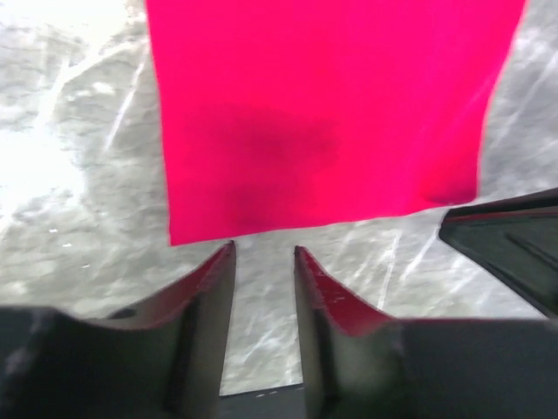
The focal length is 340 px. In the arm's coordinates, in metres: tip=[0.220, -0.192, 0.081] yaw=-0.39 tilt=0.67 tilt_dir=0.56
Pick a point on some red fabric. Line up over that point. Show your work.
Red fabric: at (312, 113)
Going straight down, the gripper lands at: (220, 202)
Error right in the picture ~ 0.059 m
Error up in the picture ~ 0.053 m
Picture right, in the arm's axes = (cos(yaw), sin(yaw)) = (cos(-0.39), sin(-0.39)) = (0.925, -0.380)
Picture up, in the arm's axes = (-sin(yaw), cos(yaw)) = (0.380, 0.925)
Move = error right * picture right + error up * picture up = 0.059 * (0.925, -0.380) + 0.053 * (0.380, 0.925) = (0.075, 0.027) m
Target = tip + move = (0.220, -0.192) + (0.075, 0.027) = (0.295, -0.165) m
Distance to move = sqrt(0.075**2 + 0.027**2) = 0.080 m
Lined up already (within 0.02 m)? 0.080 >= 0.02, so no
